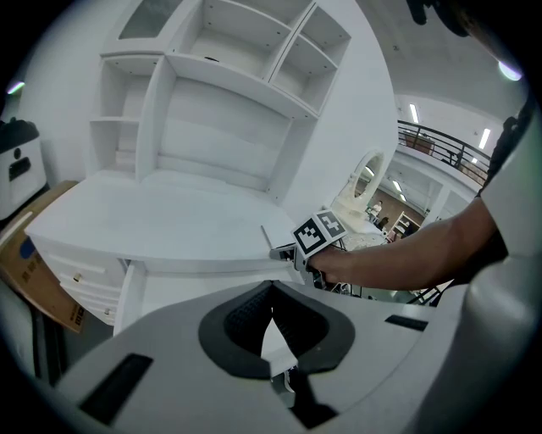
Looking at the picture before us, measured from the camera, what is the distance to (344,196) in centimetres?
128.0

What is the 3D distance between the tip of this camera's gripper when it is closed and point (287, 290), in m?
0.024

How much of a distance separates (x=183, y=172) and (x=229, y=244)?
56.8cm

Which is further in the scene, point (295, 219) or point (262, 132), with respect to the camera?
point (295, 219)

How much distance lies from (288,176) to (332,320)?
710mm

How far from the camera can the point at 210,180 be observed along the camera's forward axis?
0.659 m

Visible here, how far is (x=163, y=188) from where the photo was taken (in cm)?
42.0

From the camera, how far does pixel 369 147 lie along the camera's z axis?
1.072 m

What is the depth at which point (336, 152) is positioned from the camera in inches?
37.47

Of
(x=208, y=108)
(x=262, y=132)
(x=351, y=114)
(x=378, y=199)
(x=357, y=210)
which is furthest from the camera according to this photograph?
(x=378, y=199)

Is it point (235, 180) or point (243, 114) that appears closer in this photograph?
point (243, 114)

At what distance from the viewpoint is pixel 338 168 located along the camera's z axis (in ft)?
3.499

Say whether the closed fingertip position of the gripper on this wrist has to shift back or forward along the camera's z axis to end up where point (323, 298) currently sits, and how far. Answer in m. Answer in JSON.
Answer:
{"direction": "back", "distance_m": 0.041}

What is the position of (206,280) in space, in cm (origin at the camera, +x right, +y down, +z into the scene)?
(-19.2, 18.9, 34.4)

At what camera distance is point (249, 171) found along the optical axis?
2.578 feet

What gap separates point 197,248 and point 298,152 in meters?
0.640

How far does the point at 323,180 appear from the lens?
107.4cm

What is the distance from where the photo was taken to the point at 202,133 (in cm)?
56.4

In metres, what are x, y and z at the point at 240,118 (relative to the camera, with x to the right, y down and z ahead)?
(-0.157, -0.548, 0.591)

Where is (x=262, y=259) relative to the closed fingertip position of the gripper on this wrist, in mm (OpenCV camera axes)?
(-26, 62, 232)

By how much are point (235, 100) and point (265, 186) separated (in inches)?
21.96

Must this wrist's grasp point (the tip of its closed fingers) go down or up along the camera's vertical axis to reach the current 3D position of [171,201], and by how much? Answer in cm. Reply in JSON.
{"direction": "up", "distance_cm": 11.2}

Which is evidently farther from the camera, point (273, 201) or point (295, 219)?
point (295, 219)

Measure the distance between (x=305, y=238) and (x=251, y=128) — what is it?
70.7 cm

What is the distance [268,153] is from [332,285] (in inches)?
30.64

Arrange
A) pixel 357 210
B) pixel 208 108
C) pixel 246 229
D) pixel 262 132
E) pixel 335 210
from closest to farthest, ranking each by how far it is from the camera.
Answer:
1. pixel 246 229
2. pixel 208 108
3. pixel 262 132
4. pixel 335 210
5. pixel 357 210

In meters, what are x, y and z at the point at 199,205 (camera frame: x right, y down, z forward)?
(-0.256, -0.045, 0.433)
